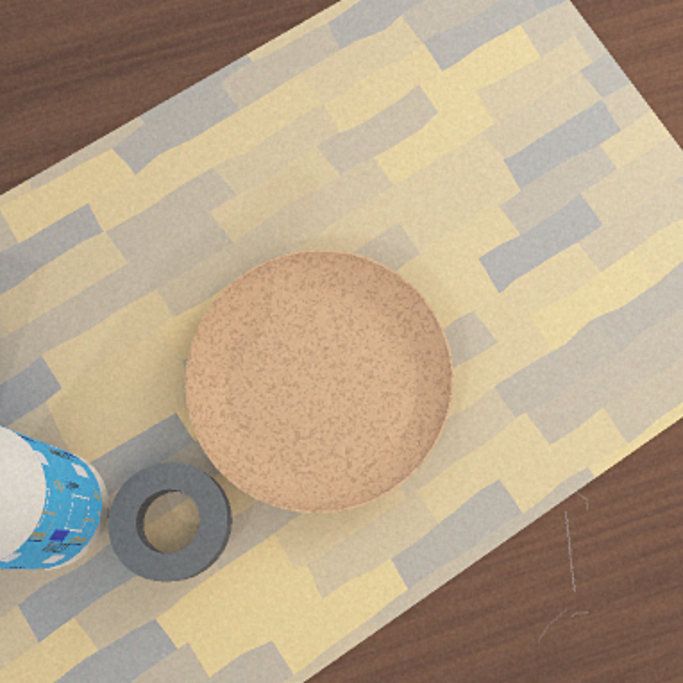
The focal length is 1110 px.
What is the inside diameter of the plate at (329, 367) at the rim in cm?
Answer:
14.0 centimetres.
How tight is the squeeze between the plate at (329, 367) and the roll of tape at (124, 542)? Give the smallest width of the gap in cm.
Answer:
0.5 centimetres.
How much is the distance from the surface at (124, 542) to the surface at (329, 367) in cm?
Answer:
13.8 centimetres.
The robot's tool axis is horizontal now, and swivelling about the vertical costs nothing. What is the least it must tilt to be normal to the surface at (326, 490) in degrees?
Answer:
63°.
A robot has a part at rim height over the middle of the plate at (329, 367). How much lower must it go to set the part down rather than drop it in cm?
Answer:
1.2 centimetres.
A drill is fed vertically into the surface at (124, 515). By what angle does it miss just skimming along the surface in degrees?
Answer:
90°.
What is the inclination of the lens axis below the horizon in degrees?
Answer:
78°.
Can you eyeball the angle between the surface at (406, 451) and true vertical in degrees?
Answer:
61°.
